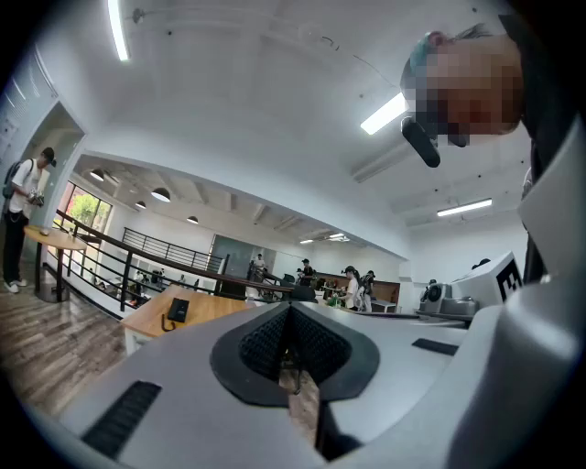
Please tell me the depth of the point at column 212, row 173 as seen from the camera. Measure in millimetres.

1627 millimetres.

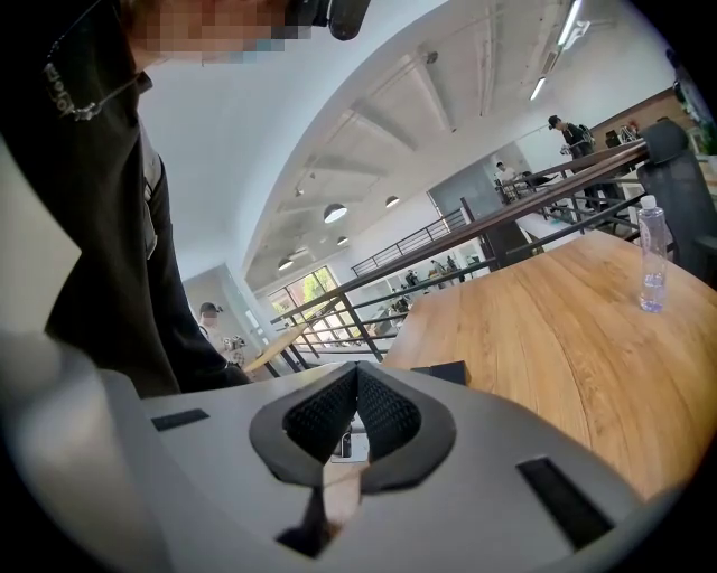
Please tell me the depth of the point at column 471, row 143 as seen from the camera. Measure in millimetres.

3804 millimetres.

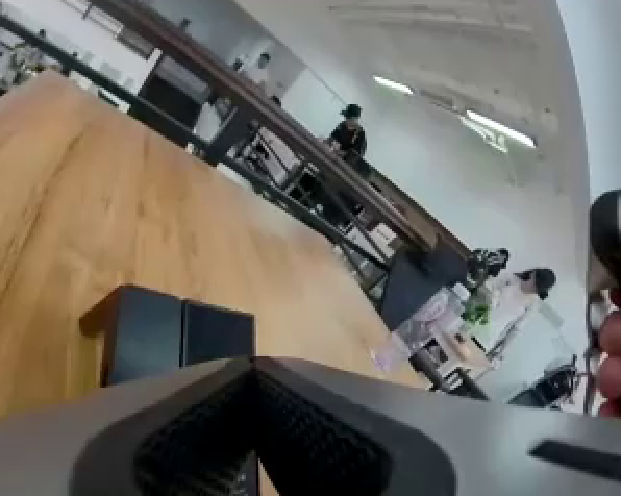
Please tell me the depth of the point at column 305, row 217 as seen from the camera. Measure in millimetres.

1212 millimetres.

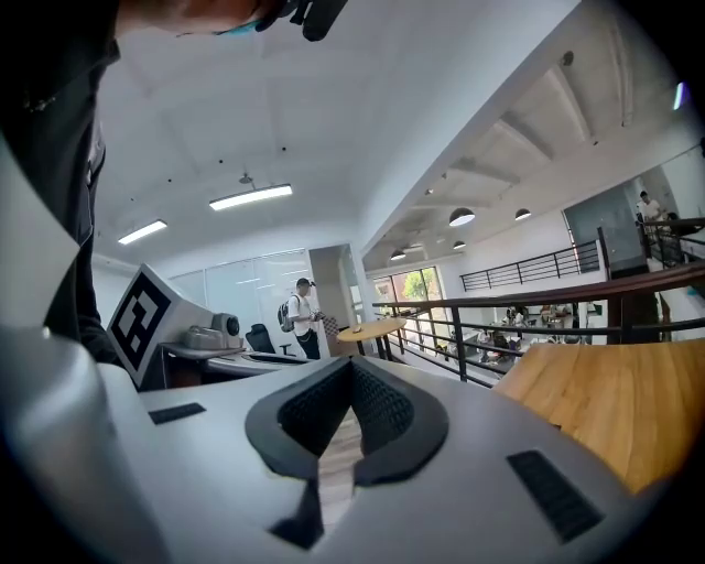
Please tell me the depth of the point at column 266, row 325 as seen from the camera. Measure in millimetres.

2801 millimetres.

